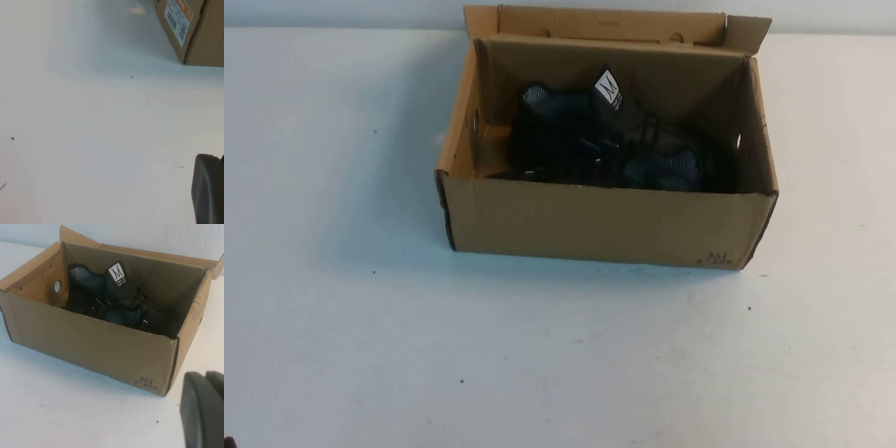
camera depth of the tagged shoe located at (103, 289):
21.6 inches
camera depth of the spot at pixel (3, 305):
18.7 inches
the box located at (88, 340) camera range:
17.4 inches
shallower of the spot at pixel (25, 245) and the spot at pixel (133, 240):
The spot at pixel (133, 240)
distance from the box located at (88, 340) to the tagged shoe located at (103, 289):
5.8 inches
true distance the spot at pixel (133, 240) to the spot at pixel (13, 393):
20.3 inches
the spot at pixel (79, 415) distance to camera:
16.7 inches
